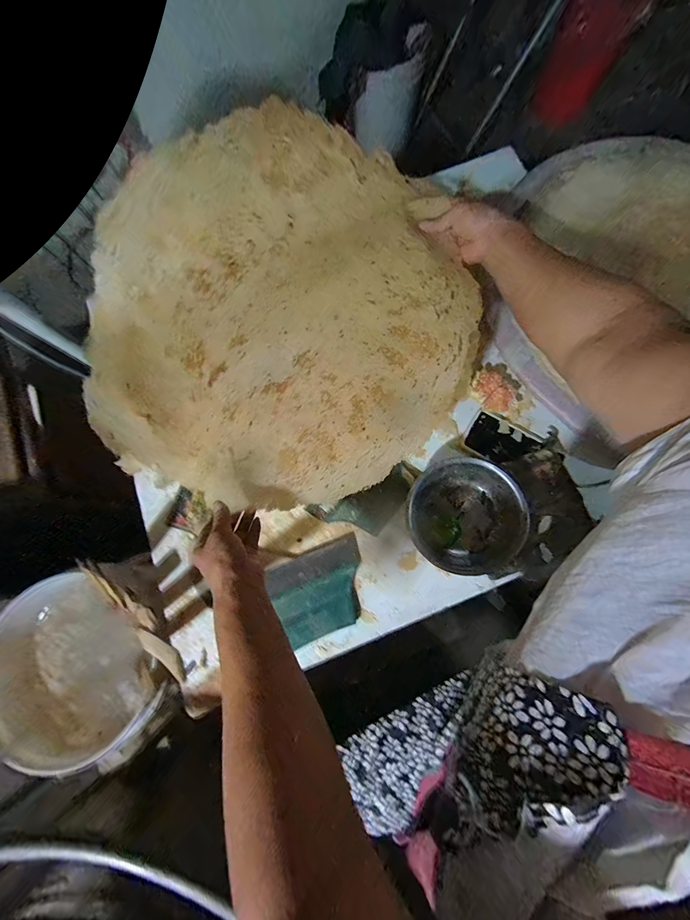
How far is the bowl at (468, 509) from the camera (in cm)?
48.1
